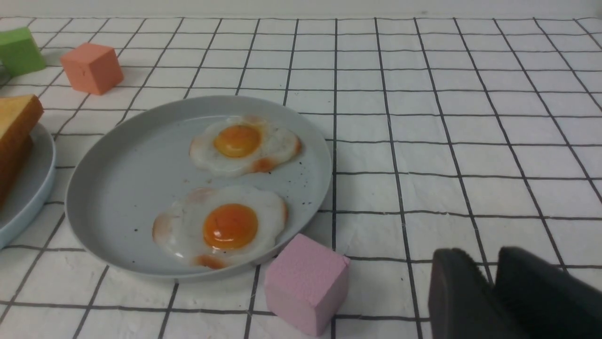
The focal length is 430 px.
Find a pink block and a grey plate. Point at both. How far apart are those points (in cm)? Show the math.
Pink block: pixel (305, 282), depth ≈ 22.2 cm
Grey plate: pixel (127, 179), depth ≈ 32.6 cm
Gap in the image plane ≈ 14.7 cm
Depth gap = 32.6 - 22.2 = 10.4 cm
Distance = √(gap in the image plane² + depth gap²) = √(14.7² + 10.4²) = 18.0 cm
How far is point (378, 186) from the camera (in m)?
0.318
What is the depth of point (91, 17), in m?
0.548
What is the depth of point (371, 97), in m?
0.404
